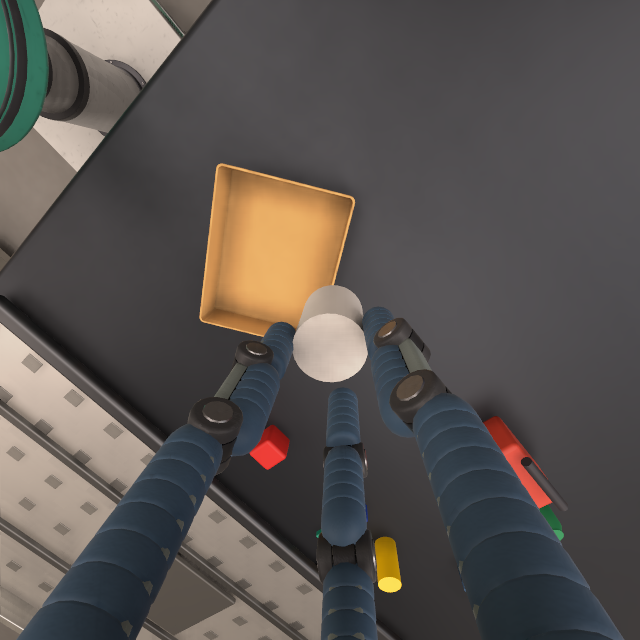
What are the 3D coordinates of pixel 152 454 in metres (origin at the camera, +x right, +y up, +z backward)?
(-0.802, -0.644, -1.627)

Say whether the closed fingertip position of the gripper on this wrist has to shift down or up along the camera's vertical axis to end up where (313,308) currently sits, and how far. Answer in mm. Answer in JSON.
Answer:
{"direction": "up", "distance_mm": 28}

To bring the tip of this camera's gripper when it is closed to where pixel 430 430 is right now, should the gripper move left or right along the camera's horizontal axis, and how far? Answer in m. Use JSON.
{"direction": "right", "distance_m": 0.018}

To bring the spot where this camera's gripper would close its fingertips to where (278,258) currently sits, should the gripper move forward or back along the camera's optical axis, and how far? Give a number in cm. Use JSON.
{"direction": "forward", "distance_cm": 35.3}

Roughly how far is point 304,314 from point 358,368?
0.04m

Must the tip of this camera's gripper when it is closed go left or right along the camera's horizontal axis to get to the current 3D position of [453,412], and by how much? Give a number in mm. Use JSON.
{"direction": "right", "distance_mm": 23}

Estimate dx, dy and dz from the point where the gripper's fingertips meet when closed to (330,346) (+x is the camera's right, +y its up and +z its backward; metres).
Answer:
(-0.002, 0.009, 0.005)

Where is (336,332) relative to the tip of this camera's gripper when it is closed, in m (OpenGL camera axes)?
(0.001, 0.016, 0.007)

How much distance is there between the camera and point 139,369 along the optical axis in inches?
24.02

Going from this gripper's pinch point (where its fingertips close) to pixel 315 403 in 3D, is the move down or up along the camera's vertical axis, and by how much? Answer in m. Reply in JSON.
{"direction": "down", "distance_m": 0.128}

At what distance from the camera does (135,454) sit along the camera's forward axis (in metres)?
1.63

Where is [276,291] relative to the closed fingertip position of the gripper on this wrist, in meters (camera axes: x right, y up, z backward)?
(-0.075, 0.067, -0.372)

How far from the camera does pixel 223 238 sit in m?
0.51

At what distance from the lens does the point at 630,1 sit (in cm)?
38.9

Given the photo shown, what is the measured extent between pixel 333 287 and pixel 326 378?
0.06 meters

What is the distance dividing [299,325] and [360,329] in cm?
2.9

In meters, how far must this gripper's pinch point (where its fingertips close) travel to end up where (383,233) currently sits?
0.37

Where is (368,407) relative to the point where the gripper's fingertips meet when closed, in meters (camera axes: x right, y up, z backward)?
(0.080, -0.134, -0.439)

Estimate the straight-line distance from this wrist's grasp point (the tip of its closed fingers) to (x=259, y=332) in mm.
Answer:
357

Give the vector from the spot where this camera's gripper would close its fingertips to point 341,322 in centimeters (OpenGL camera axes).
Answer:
(0.3, 2.1, 0.9)
